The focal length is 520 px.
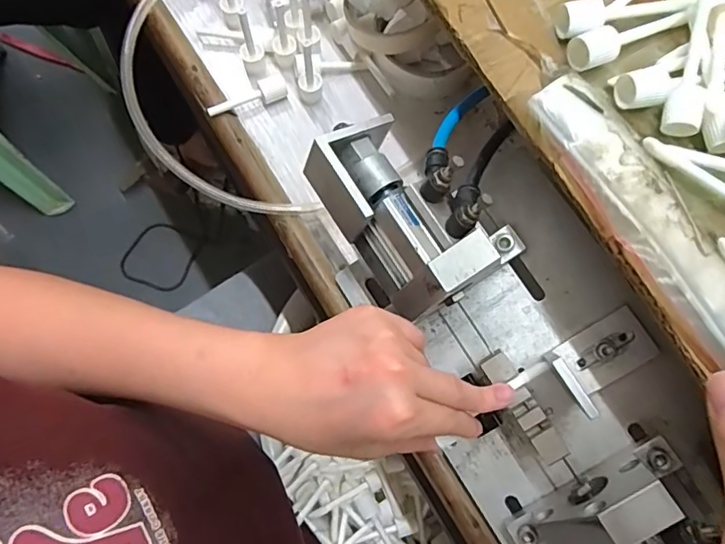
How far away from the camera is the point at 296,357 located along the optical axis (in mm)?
269

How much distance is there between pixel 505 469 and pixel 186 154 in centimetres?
95.4

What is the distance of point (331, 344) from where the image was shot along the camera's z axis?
0.27 meters

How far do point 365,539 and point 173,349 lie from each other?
325 millimetres

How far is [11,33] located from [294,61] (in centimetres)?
117.4

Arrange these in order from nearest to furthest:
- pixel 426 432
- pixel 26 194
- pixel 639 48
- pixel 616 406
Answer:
1. pixel 426 432
2. pixel 639 48
3. pixel 616 406
4. pixel 26 194

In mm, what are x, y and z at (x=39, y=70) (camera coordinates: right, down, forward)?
(-764, -476, 1261)

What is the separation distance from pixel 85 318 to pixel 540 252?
0.924 feet

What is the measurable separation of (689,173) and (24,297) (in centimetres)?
36.2

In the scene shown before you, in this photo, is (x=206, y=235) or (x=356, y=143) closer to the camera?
(x=356, y=143)

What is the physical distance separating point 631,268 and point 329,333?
0.15 metres

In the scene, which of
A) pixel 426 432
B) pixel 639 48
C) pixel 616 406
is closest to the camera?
pixel 426 432

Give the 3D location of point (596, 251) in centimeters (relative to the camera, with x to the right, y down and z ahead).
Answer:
(15.5, -1.3, 34.3)

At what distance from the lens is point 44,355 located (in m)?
0.28

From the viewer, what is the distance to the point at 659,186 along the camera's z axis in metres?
0.25

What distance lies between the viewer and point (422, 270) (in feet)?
0.99

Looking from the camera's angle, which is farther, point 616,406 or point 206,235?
point 206,235

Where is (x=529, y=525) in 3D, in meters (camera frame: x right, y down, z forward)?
(0.103, 0.156, 0.321)

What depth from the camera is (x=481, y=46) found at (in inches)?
11.62

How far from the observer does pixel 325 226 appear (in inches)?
16.03

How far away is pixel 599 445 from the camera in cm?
32.8

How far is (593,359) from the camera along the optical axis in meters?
0.33

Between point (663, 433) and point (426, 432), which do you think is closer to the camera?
point (426, 432)
